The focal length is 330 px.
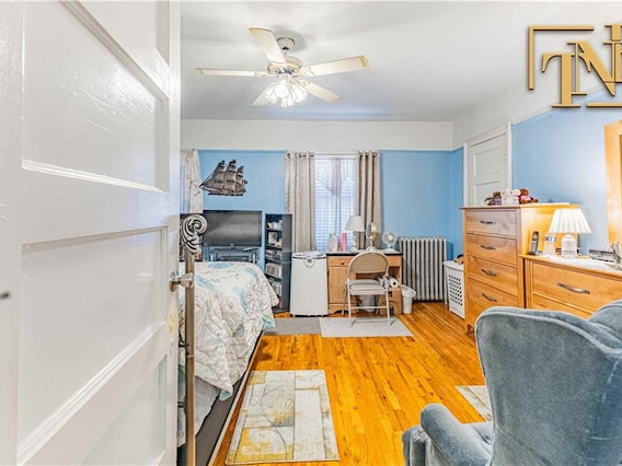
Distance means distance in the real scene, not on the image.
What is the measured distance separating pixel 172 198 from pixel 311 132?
4.03m

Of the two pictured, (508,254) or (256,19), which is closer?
(256,19)

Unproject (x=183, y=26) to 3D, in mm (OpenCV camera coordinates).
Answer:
(-863, -1395, 2253)

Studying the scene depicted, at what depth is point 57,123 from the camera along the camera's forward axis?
0.43 meters

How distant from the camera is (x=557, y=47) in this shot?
8.22 feet

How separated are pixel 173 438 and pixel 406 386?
1.90m

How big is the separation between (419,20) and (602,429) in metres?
2.42

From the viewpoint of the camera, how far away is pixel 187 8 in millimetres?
2056

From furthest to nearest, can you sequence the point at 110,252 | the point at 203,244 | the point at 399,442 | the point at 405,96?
the point at 203,244
the point at 405,96
the point at 399,442
the point at 110,252

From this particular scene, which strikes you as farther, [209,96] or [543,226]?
[209,96]

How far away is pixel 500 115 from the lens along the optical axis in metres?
3.56

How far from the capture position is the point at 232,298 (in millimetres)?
1954

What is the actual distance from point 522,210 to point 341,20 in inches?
76.2

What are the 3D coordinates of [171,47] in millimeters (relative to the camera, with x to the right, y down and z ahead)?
(-348, -462, 830)

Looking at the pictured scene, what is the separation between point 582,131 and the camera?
2.54 m

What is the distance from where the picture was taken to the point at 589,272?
1.96 m

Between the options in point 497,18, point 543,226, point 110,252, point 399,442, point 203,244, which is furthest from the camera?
point 203,244

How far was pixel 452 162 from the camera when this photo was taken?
4716 millimetres

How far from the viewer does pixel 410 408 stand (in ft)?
6.84

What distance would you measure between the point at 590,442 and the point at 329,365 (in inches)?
87.6

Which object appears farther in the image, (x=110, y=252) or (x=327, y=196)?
(x=327, y=196)

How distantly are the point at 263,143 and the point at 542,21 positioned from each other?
129 inches

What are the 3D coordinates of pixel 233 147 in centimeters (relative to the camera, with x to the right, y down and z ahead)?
(-108, -120, 465)
